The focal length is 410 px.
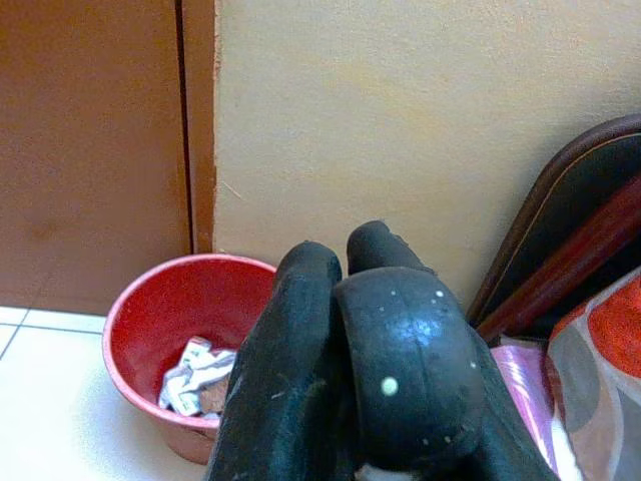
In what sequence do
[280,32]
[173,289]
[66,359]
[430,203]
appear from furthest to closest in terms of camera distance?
[66,359]
[173,289]
[430,203]
[280,32]

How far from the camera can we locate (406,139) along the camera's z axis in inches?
20.11

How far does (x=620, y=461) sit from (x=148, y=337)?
0.64 metres

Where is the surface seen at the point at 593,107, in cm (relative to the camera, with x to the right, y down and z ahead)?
(31.8, -14.9, 47.5)

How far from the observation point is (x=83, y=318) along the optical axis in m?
0.83

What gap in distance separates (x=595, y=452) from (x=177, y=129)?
2.034 feet

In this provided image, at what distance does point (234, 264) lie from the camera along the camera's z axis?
66.9 cm

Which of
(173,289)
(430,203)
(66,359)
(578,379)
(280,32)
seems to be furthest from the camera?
(66,359)

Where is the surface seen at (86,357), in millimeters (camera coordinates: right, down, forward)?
(-453, 236, 775)

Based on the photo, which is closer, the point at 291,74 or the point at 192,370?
the point at 291,74

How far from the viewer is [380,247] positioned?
0.284ft

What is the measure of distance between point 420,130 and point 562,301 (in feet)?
0.96

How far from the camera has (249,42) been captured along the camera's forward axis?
434 mm

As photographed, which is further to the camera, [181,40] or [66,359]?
[66,359]

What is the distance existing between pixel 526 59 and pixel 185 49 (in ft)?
1.21

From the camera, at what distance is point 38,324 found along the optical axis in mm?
803

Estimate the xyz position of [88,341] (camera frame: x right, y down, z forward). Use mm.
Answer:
(-461, 210, 795)

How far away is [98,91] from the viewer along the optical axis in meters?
0.48

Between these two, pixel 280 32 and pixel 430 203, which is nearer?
pixel 280 32

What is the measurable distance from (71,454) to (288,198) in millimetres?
563

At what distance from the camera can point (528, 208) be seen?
528 millimetres

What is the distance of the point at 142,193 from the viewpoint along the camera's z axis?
59.7 centimetres

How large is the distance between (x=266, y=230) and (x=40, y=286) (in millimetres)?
483
